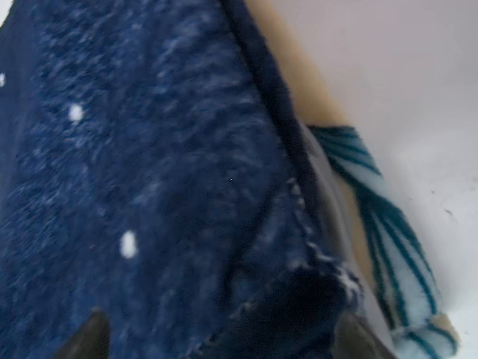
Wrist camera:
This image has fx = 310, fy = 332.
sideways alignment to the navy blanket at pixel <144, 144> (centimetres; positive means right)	-3.6
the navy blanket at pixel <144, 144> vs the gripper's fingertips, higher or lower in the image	higher
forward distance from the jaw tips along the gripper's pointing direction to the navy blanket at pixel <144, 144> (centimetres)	7.7
